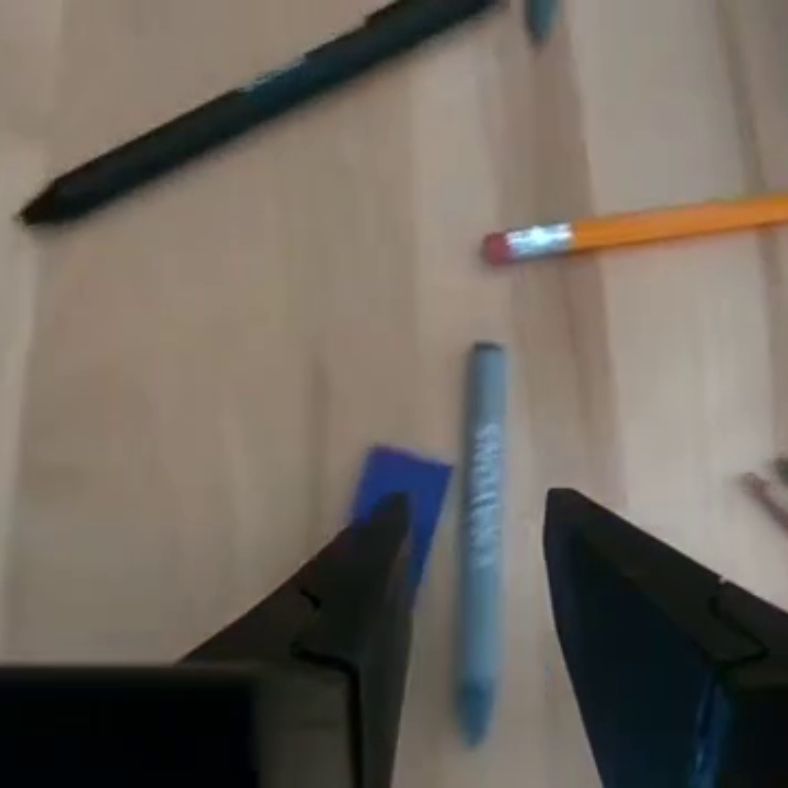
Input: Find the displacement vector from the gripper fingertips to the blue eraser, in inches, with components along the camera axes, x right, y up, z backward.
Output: -0.5, 0.1, -2.1
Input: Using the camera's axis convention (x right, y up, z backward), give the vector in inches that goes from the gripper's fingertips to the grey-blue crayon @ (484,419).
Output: 0.3, 0.5, -2.2
